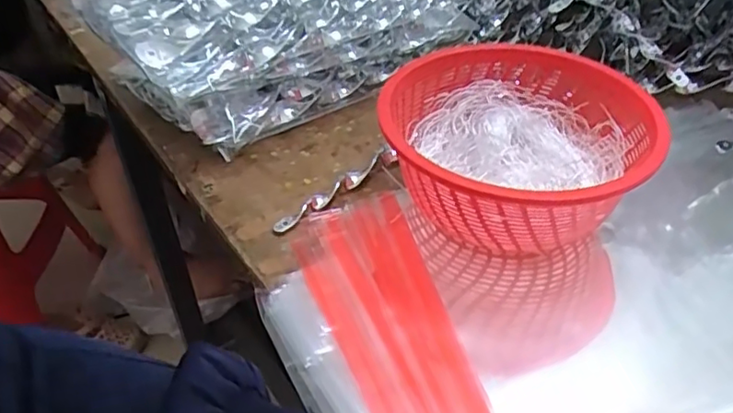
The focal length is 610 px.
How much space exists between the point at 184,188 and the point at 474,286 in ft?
0.817

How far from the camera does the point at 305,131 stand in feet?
1.727

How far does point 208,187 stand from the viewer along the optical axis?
1.564 ft

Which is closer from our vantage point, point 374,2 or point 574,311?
point 574,311

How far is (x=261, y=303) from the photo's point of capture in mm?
384

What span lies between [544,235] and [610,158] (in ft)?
0.332

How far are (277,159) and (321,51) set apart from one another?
103mm

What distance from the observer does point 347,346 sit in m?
0.366

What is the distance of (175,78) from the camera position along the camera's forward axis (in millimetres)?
448

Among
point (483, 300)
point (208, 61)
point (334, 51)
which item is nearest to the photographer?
point (483, 300)

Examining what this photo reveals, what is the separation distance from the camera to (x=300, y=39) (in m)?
0.499

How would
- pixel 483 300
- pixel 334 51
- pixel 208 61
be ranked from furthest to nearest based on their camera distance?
pixel 334 51 → pixel 208 61 → pixel 483 300

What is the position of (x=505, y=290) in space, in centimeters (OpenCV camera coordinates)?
(9.5, 5.8, 41.4)

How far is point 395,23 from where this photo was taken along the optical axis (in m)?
0.557

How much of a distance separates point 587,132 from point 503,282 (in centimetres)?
13.9

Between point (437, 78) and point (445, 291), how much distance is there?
6.27 inches

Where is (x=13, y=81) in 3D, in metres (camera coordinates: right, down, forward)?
(-0.477, -0.168, 0.817)

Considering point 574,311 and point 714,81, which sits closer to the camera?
point 574,311

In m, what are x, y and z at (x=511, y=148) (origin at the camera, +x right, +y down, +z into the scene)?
(0.105, -0.042, 0.440)

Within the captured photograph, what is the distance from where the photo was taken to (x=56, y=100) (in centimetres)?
85.8

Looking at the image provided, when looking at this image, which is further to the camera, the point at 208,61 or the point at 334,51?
the point at 334,51

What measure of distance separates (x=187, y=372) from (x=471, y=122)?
11.37 inches

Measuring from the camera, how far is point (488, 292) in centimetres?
41.4
